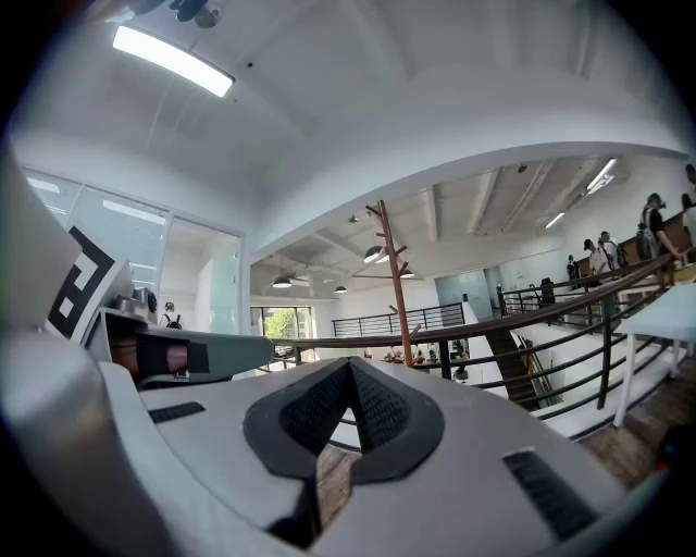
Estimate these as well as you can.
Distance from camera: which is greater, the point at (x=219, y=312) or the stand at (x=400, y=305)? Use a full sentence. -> Of the point at (x=219, y=312) and the stand at (x=400, y=305), the more remote from the camera is the point at (x=219, y=312).
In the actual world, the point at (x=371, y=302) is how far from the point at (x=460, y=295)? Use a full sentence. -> The distance separating the point at (x=371, y=302) and the point at (x=460, y=295) is roughly 359.4 cm.
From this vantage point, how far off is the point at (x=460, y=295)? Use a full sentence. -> The z-distance from the camera to the point at (x=460, y=295) is 554.9 cm.
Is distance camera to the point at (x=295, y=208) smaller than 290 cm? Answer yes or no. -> yes
